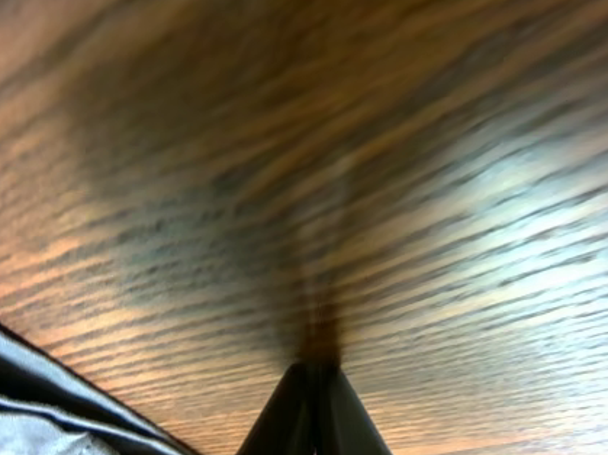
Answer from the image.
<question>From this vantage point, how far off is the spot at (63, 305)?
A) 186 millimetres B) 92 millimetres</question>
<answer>B) 92 millimetres</answer>
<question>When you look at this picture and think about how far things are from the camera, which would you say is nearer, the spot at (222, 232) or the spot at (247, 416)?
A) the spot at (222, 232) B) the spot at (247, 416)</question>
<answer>A) the spot at (222, 232)</answer>
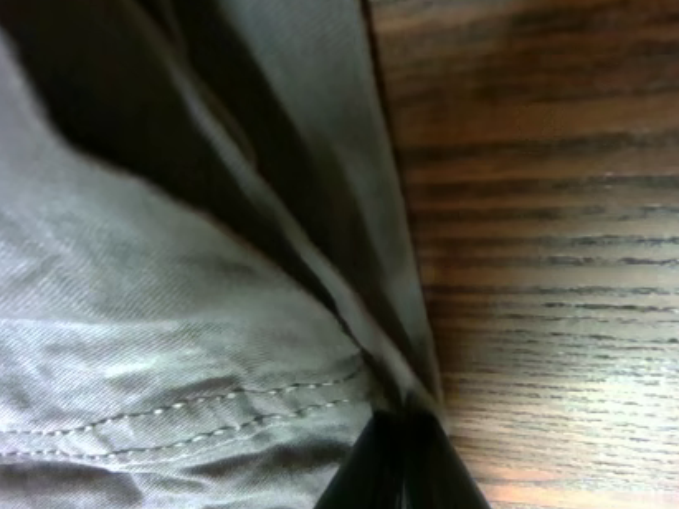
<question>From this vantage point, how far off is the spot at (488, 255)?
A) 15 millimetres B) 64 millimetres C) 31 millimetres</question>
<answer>B) 64 millimetres</answer>
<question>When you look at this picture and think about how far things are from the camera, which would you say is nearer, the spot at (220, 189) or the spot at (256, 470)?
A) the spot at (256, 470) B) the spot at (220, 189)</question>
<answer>B) the spot at (220, 189)</answer>
